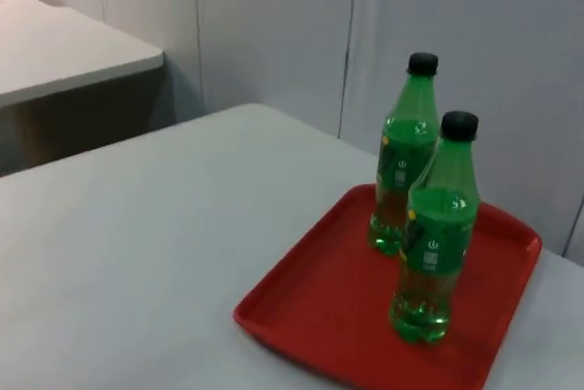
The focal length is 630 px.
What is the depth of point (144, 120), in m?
1.58
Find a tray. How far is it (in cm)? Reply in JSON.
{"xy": [318, 309], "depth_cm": 70.4}
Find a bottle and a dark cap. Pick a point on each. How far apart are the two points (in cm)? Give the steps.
Bottle: at (410, 131), depth: about 68.7 cm
Dark cap: at (422, 64), depth: about 65.3 cm
Difference in the image plane: about 6.2 cm
Depth difference = 68.7 - 65.3 = 3.4 cm
Straight-line distance = sqrt(difference in the image plane^2 + depth difference^2) = sqrt(6.2^2 + 3.4^2) = 7.1 cm
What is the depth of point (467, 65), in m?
0.82
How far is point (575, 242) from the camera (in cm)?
79.1
